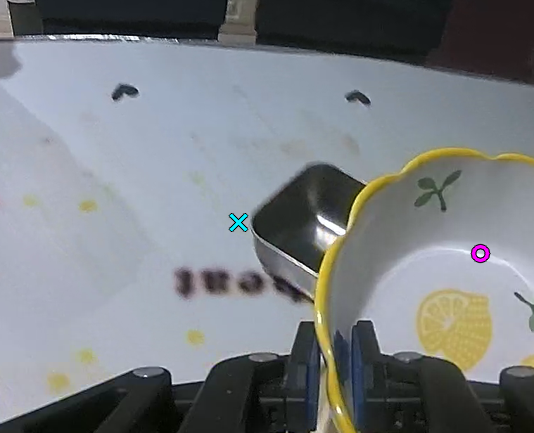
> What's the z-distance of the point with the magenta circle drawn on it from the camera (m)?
About 0.213 m.
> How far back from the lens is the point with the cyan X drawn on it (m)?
Around 0.437 m.
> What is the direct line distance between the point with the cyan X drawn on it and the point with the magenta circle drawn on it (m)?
Best guess: 0.252 m.
